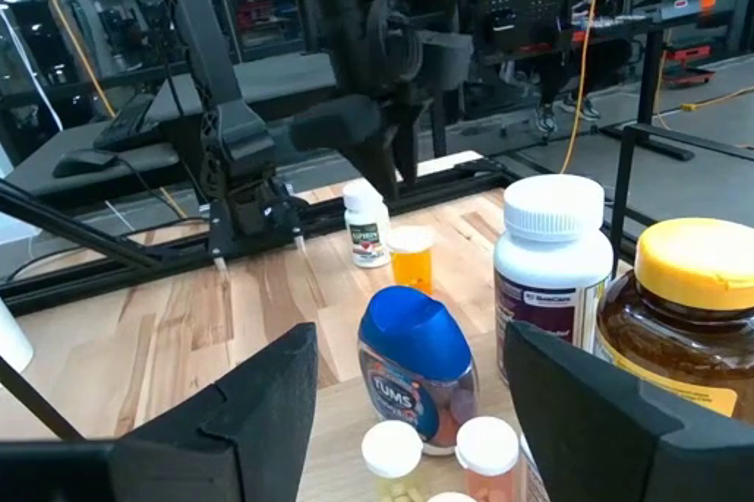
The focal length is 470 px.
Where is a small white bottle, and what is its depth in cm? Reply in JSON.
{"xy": [365, 227], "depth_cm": 52.0}
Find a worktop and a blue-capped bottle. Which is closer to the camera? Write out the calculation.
Worktop: at (189, 325), depth ≈ 50.1 cm
Blue-capped bottle: at (412, 359), depth ≈ 23.2 cm
Depths: 23.2 < 50.1
Closer: blue-capped bottle
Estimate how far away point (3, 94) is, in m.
2.96
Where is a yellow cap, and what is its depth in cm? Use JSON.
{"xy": [706, 265], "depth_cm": 16.6}
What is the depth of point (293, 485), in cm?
8.4
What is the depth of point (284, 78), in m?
1.03
